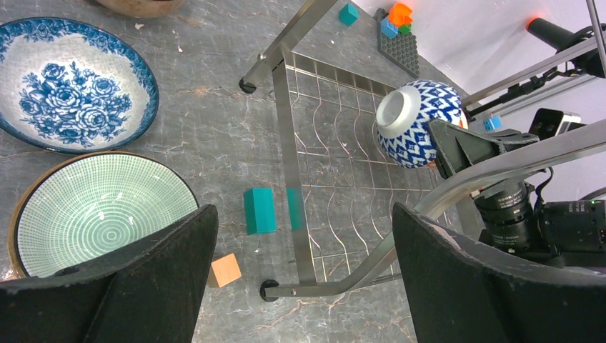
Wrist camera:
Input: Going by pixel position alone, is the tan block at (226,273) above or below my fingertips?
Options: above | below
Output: below
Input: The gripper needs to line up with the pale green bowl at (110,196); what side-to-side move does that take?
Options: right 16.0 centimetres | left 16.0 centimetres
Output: left 16.0 centimetres
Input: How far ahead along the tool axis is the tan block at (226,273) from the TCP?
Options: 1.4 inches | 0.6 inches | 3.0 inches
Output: 1.4 inches
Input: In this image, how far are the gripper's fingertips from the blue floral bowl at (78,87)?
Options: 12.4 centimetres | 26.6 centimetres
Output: 26.6 centimetres
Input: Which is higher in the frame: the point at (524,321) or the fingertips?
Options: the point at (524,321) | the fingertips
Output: the fingertips
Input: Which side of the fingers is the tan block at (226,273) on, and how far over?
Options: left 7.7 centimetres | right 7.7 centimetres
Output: left 7.7 centimetres
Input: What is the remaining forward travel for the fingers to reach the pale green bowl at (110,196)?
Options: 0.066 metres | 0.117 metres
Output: 0.066 metres
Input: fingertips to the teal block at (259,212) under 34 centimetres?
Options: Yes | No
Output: Yes
